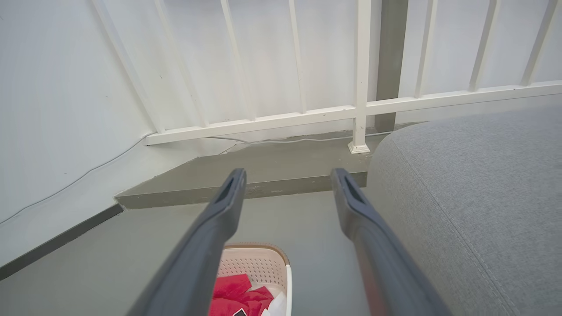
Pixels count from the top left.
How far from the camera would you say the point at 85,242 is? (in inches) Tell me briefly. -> Roughly 30.8 in.
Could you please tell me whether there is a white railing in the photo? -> Yes, there is.
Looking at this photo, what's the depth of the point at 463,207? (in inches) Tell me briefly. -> 10.7 in or so.
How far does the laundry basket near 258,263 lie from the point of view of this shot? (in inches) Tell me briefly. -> Somewhere near 20.6 in.
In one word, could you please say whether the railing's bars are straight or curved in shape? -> Straight
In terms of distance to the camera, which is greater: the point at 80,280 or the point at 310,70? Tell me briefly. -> The point at 310,70 is the more distant one.
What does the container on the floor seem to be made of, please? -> Plastic
